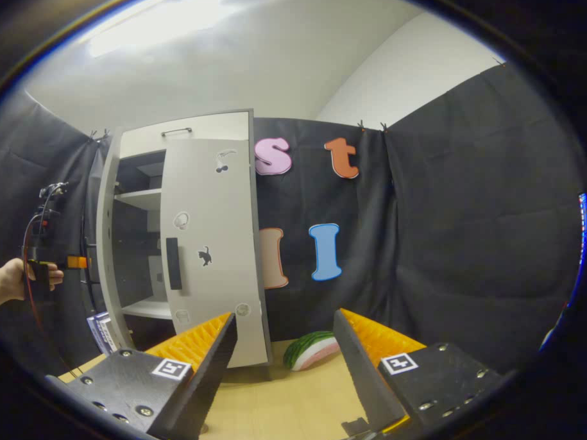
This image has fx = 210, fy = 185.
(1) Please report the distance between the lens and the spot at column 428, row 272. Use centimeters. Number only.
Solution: 80.6
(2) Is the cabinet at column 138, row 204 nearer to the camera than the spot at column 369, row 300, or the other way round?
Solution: cabinet at column 138, row 204
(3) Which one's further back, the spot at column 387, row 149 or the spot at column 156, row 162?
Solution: spot at column 387, row 149
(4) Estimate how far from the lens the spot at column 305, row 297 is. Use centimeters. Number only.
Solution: 92.1
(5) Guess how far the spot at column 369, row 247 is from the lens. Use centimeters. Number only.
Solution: 97.0
